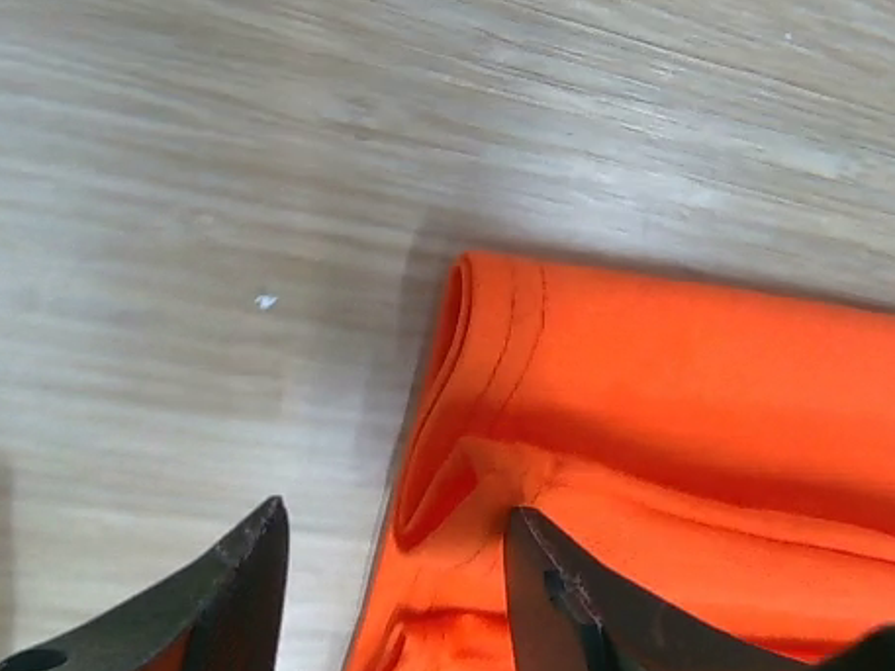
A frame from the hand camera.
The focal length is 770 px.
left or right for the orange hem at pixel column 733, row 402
right
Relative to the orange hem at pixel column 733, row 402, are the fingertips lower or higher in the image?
lower
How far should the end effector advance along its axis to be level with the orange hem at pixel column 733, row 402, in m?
0.035
